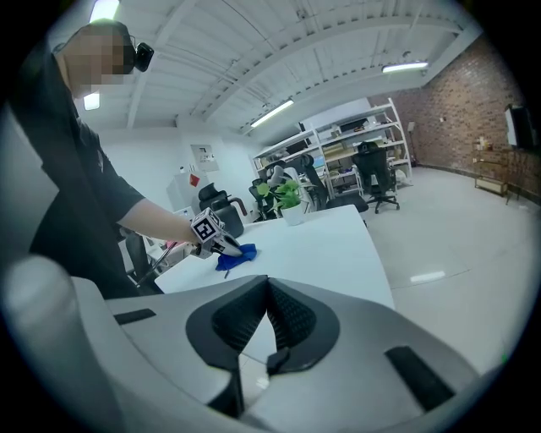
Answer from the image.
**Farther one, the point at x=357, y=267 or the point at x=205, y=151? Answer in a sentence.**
The point at x=205, y=151 is farther.

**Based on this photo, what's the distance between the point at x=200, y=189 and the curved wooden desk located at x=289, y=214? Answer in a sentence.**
I don't see any curved wooden desk in this image.

